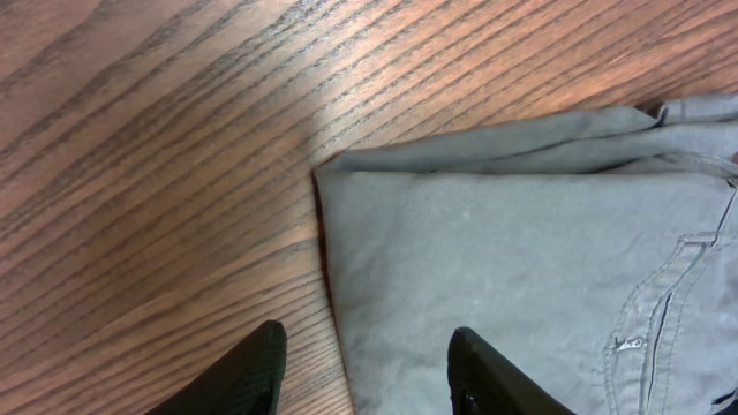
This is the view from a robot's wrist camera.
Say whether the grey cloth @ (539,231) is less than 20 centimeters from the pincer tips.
Yes
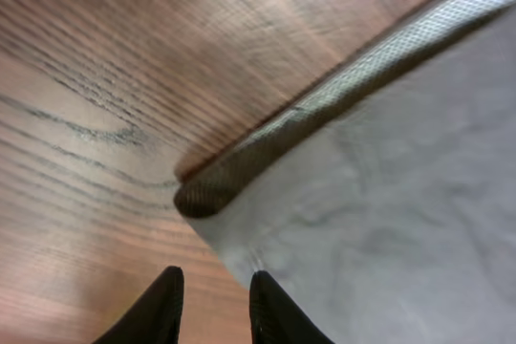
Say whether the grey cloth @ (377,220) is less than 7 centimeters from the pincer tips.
No
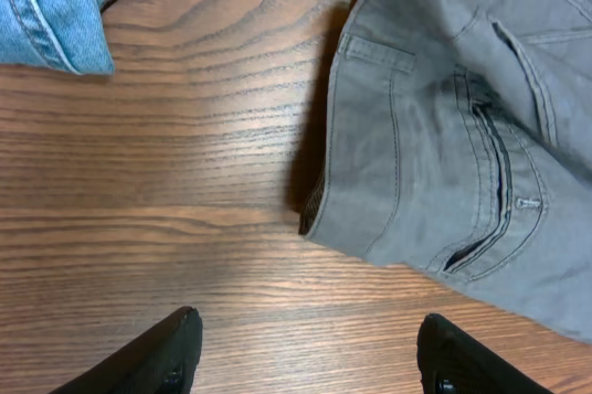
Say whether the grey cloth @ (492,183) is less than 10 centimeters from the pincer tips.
No
